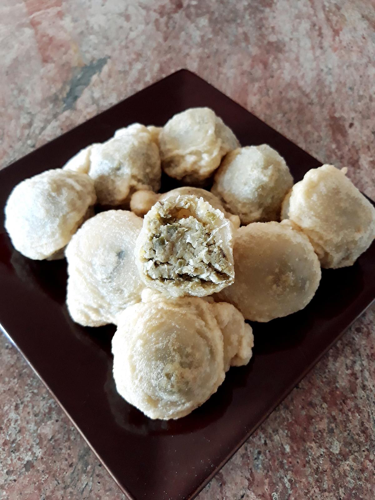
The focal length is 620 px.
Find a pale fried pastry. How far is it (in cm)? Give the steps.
Location: (175, 353)
Opposite edges: (116, 382), (243, 319)
Apparent size = sqrt((243 - 116)^2 + (382 - 319)^2) = 142 px
Actual size ≈ 6.5 cm
Distance from the camera = focal length * actual size / apparent size = 620 * 6.5 / 142 = 28.4 cm
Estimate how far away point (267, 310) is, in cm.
30.8
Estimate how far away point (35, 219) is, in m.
0.320
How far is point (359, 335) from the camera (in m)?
0.350
